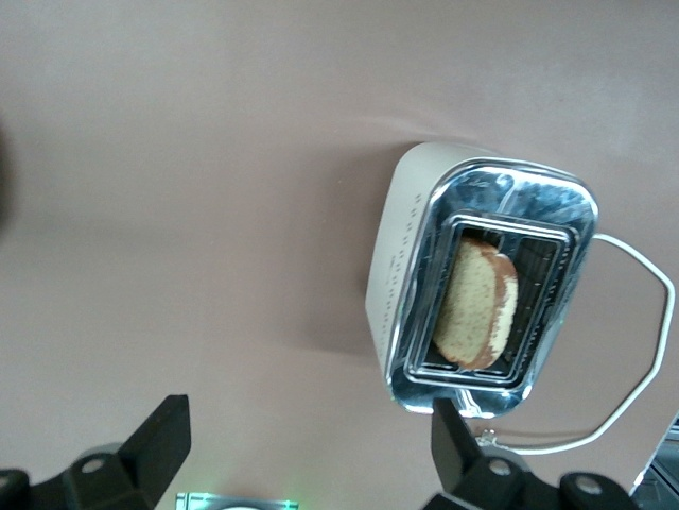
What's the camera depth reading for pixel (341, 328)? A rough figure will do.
Roughly 57cm

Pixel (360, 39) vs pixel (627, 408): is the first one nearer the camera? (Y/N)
Y

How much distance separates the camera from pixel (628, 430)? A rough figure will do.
Roughly 67cm

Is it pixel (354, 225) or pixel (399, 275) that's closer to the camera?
Pixel (399, 275)

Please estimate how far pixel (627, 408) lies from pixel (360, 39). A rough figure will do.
Roughly 68cm

